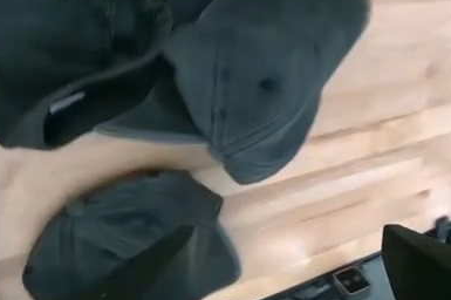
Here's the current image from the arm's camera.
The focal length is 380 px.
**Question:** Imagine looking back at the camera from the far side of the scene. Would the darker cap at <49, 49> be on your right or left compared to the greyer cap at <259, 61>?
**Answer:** Right.

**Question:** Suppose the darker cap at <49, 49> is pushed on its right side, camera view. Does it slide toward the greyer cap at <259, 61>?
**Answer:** No.

